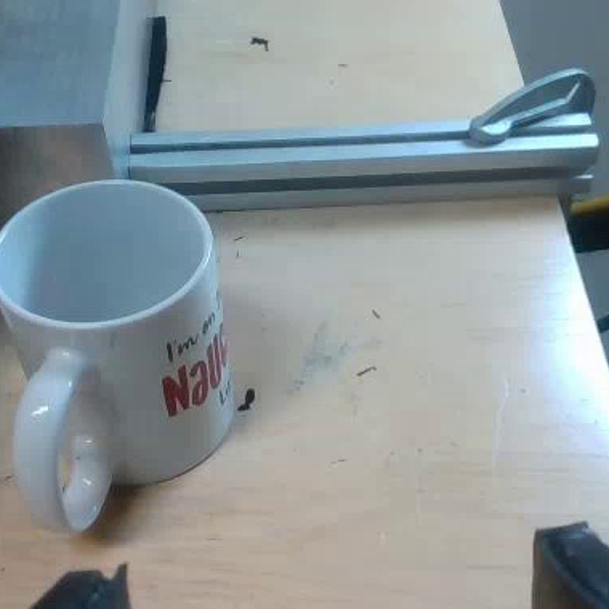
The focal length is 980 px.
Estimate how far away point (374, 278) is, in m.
0.484
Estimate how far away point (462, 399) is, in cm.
43.2
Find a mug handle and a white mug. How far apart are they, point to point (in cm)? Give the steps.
Mug handle: pixel (68, 508), depth: about 36.3 cm
White mug: pixel (103, 281), depth: about 41.5 cm
Gap in the image plane: about 9.1 cm
Depth gap = 41.5 - 36.3 = 5.2 cm
Total distance = sqrt(gap in the image plane^2 + depth gap^2) = sqrt(9.1^2 + 5.2^2) = 10.5 cm
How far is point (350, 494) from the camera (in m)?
0.402
